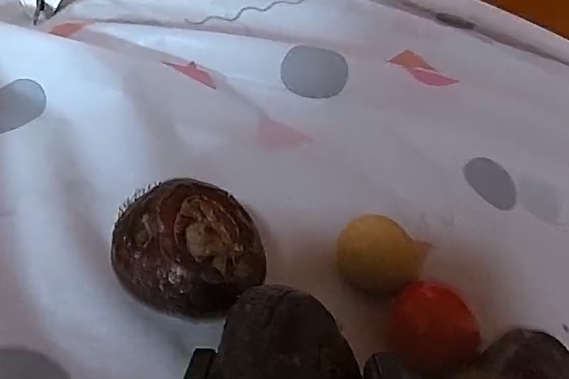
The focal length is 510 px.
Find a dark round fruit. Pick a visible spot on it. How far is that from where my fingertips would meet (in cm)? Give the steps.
Where the fingertips would meet: pixel (289, 363), depth ≈ 13.1 cm
Dark round fruit: pixel (187, 249), depth ≈ 13.4 cm
Forward = object depth - fingertip depth = 13.4 - 13.1 = 0.3 cm
Right of the fingertips ≈ -2.7 cm
Down from the fingertips ≈ -3.0 cm
Total distance = √(forward² + right² + down²) = √(0.3² + (-2.7)² + (-3.0)²) = 4.0 cm
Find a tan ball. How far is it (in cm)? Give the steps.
Pixel: (379, 256)
Edge pixels: (347, 281), (405, 231)
Span in the image = √((405 - 347)² + (281 - 231)²) = 77 px
Physical span ≈ 2.5 cm
Distance from the camera = focal length × physical span / span in the image = 510 × 2.5 / 77 = 16.6 cm
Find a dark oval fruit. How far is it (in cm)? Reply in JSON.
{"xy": [288, 371], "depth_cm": 9.9}
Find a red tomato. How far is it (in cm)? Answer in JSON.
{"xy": [434, 327], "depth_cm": 14.3}
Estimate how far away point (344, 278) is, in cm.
16.9
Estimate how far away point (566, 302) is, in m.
0.194
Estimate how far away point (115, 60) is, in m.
0.193
